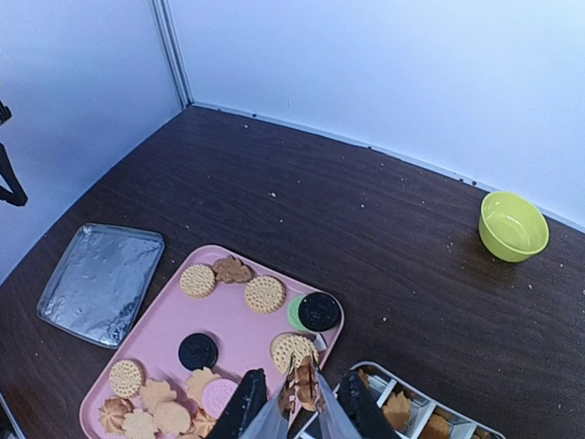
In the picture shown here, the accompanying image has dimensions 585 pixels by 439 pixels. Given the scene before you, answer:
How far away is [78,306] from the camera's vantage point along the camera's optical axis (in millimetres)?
361

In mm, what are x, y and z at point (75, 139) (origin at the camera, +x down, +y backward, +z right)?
(-160, -515, -458)

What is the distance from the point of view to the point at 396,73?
44.6 centimetres

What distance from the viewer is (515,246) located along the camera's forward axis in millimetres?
377

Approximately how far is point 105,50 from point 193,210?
408 mm

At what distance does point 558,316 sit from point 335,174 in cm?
41.5

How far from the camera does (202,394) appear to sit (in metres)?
0.274

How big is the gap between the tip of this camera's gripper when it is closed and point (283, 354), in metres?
0.231

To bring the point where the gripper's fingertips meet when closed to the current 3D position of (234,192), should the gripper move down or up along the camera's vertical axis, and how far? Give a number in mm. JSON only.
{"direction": "up", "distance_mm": 94}

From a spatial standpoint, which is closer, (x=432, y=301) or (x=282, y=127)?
(x=432, y=301)

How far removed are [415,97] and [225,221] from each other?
1.190ft

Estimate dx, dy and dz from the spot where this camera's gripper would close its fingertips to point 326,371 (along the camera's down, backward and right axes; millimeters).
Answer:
(113, -214, 30)

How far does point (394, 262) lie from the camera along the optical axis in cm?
39.2

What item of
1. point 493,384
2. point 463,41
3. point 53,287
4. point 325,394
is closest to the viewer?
point 325,394

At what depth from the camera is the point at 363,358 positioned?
314 millimetres

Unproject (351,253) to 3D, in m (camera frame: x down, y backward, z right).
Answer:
(0.049, -0.405, 0.072)

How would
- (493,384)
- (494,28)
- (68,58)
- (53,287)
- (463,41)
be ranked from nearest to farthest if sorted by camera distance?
(493,384)
(494,28)
(463,41)
(53,287)
(68,58)

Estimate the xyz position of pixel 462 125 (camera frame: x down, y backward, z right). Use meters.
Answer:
(-0.150, -0.447, 0.271)

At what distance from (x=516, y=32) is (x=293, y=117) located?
45.1 centimetres

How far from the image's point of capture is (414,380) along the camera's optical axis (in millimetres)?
291

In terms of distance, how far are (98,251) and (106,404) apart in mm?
250

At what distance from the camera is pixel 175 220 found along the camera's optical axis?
0.460 metres

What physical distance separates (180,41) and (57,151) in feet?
1.221

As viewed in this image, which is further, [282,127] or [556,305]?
[282,127]

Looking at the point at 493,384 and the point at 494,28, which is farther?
the point at 494,28

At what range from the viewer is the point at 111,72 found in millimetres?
529

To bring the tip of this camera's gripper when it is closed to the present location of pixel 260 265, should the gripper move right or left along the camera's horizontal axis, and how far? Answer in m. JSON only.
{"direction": "left", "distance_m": 0.047}
